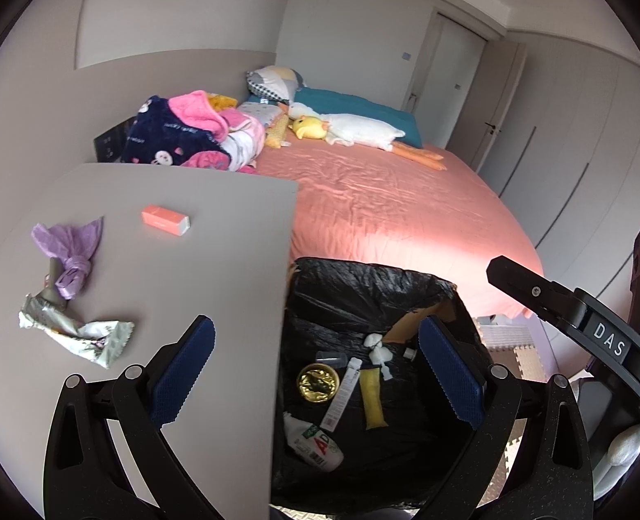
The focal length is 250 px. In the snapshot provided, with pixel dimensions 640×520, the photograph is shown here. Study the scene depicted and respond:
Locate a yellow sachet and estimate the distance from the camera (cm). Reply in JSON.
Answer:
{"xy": [373, 398], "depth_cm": 43.8}

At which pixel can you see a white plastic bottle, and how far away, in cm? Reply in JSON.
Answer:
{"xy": [317, 442], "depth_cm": 35.4}

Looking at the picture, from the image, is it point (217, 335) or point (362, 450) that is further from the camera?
point (362, 450)

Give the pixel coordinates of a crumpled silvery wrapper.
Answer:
(76, 330)

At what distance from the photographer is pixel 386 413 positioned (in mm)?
425

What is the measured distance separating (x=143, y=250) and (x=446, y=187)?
1.469 meters

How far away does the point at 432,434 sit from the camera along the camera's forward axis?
1.281 feet

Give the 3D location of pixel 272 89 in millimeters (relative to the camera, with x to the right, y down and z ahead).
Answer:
(-325, -1171, 1429)

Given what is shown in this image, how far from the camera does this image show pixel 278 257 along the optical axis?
0.280 meters

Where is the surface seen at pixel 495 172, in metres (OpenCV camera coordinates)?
(1.879, -0.917, 2.104)

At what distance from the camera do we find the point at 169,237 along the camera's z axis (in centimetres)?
26.0

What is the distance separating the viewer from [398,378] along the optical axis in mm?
484

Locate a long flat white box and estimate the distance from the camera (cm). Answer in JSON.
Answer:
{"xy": [341, 394], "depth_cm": 43.2}

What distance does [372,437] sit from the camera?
384mm

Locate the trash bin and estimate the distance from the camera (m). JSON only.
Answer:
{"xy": [435, 287], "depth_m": 0.433}

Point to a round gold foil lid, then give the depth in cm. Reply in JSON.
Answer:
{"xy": [319, 382], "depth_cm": 42.3}

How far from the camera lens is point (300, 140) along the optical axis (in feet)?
4.213

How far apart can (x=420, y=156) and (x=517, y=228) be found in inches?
31.13

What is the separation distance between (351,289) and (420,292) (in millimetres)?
133

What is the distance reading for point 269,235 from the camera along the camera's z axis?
30.2 cm

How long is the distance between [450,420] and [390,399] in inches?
5.37

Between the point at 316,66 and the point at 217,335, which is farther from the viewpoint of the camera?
the point at 316,66

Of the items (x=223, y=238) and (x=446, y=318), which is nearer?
(x=223, y=238)
